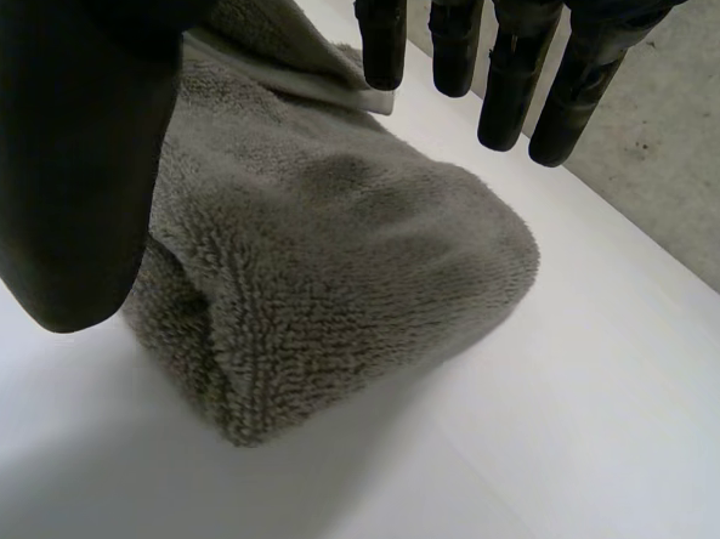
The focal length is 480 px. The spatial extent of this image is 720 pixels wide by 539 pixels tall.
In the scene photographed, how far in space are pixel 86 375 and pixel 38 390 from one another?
0.01 m

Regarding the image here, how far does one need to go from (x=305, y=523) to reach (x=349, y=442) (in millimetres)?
31

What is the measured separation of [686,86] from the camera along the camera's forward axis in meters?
0.55

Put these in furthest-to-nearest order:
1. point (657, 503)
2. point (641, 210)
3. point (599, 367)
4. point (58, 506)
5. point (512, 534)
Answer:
point (641, 210) → point (599, 367) → point (657, 503) → point (512, 534) → point (58, 506)

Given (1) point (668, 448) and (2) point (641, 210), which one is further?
(2) point (641, 210)

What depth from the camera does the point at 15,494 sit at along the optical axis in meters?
0.11

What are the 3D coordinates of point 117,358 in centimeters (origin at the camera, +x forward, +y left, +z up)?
(13.9, 7.1, -2.6)

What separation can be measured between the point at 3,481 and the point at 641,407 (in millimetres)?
291

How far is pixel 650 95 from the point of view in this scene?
567 mm

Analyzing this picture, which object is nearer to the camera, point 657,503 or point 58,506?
point 58,506

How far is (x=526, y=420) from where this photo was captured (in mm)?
210

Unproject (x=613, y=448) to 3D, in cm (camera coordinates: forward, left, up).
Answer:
(22.8, -12.2, -8.6)

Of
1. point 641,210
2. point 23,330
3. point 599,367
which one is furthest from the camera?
point 641,210

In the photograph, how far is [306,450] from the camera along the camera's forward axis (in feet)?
0.49

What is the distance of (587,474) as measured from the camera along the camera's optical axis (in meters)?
0.20

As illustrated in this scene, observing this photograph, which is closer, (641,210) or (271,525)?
(271,525)

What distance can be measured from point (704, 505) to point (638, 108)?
496 mm

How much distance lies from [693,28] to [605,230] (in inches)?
9.80

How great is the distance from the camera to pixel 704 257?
1.879 ft

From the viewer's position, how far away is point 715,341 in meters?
0.43

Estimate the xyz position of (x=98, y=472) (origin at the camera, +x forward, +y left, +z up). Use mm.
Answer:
(117, 64, -50)

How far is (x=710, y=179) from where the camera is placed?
0.55 metres

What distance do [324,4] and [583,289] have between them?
0.55 metres
